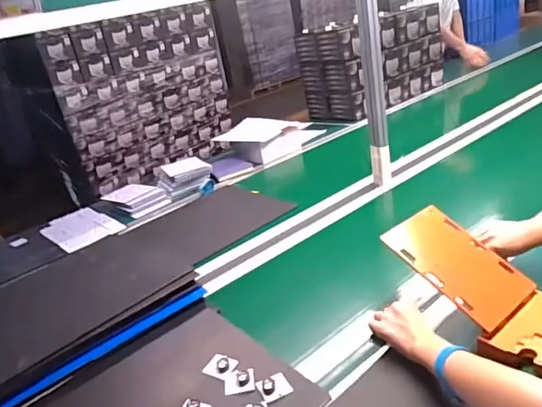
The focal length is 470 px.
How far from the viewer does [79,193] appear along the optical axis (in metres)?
2.776

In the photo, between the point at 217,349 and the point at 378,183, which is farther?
the point at 378,183

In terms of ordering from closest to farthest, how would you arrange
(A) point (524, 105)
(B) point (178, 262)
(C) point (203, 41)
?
(B) point (178, 262), (A) point (524, 105), (C) point (203, 41)

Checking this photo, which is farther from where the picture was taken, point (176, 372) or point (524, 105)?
point (524, 105)

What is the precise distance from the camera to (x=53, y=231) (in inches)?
56.80

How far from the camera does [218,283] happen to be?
1.024m

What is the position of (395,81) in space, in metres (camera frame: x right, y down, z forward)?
(0.545, -0.532, 2.075)

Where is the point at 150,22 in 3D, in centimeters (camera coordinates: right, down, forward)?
(-57.8, -86.9, 228.2)

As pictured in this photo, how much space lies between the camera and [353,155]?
6.442ft

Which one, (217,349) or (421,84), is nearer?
(217,349)

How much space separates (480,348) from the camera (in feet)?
2.450

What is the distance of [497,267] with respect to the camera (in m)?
0.832

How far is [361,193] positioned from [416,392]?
0.752 m

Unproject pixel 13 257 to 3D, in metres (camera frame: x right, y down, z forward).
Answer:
(-0.751, 0.158, 1.384)

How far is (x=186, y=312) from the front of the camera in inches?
36.78

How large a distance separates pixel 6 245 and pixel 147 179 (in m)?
1.244

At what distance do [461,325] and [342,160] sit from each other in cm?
120.9

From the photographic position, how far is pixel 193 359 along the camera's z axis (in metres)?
0.818

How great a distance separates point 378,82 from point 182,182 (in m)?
0.706

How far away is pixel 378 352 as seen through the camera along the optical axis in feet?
2.669

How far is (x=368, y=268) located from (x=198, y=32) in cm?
168.5

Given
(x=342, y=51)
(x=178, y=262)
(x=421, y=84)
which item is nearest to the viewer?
(x=178, y=262)

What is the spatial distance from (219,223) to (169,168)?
0.355 meters
